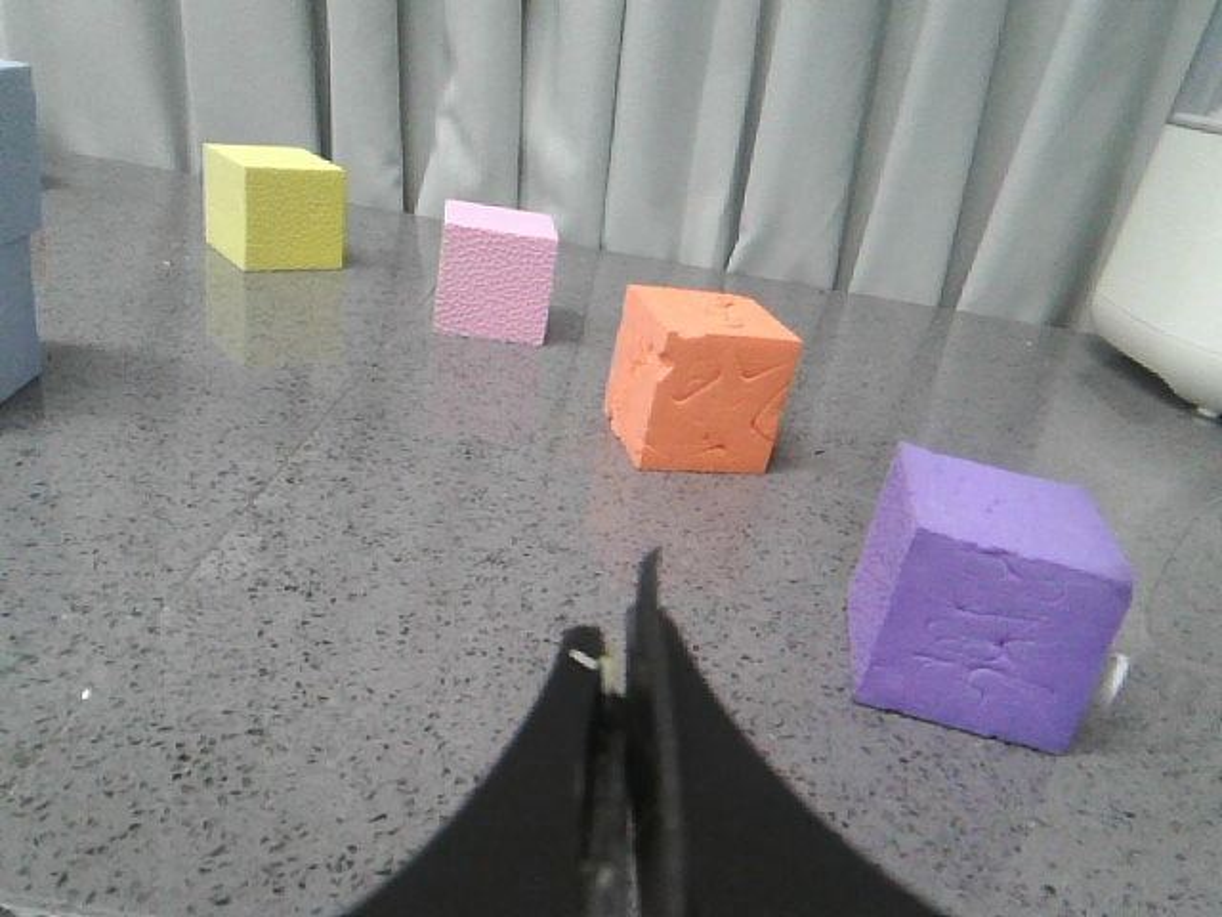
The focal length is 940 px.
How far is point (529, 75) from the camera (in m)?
0.720
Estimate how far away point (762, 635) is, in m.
0.296
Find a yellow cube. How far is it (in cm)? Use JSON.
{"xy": [273, 199], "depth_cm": 53.6}
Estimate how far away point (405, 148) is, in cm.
74.5
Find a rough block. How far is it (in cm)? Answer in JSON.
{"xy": [499, 249], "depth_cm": 48.9}
